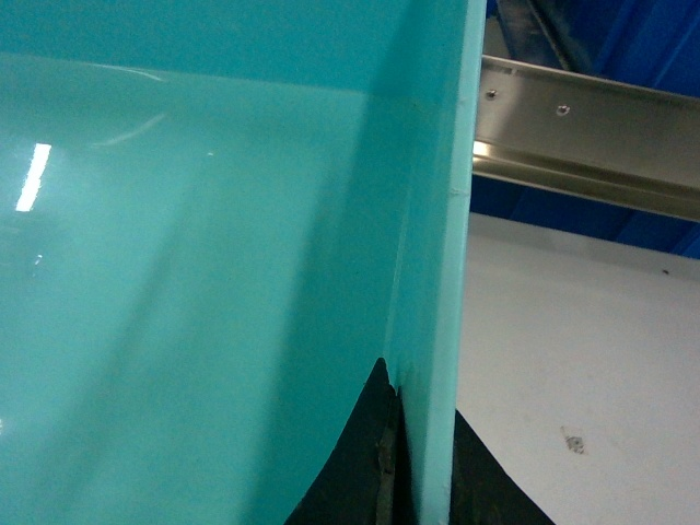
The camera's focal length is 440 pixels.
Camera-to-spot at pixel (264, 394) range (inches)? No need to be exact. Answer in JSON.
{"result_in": 6}
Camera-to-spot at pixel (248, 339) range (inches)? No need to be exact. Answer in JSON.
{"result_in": 7}
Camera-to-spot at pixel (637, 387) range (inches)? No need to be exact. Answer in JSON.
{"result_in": 14}
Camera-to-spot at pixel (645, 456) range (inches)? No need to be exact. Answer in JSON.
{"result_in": 13}
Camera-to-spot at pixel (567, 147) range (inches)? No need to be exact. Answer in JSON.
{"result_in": 14}
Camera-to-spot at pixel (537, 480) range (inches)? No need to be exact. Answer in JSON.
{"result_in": 12}
